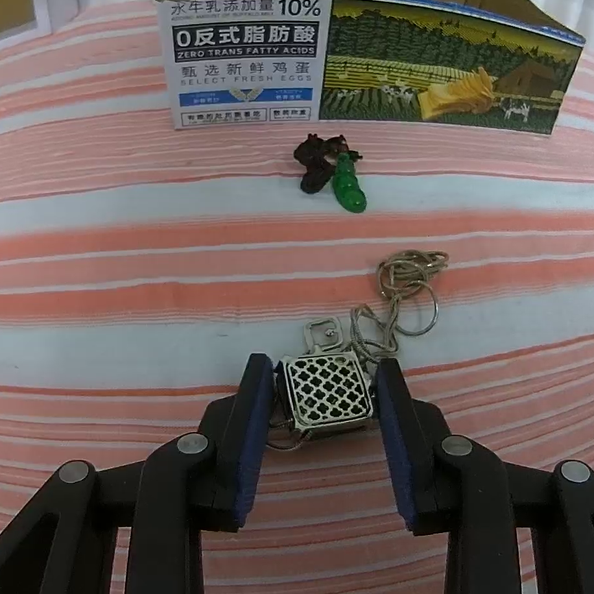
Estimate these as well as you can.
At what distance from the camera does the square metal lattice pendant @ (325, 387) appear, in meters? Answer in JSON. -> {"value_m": 0.114}
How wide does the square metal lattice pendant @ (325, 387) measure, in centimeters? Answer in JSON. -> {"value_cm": 2.4}
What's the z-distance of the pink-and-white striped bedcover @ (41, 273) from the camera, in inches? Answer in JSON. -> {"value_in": 5.7}
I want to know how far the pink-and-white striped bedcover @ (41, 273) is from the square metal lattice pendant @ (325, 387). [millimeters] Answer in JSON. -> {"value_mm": 131}
